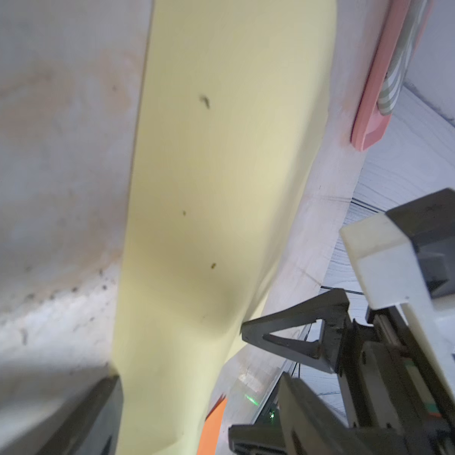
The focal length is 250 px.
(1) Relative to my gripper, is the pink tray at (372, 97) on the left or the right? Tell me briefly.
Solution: Confirmed: right.
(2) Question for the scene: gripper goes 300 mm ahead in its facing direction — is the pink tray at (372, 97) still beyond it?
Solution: No.
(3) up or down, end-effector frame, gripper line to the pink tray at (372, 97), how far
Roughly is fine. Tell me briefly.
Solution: Should be 92 mm up.
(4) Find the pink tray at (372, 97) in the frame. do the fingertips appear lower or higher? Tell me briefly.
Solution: The fingertips are lower in the frame.
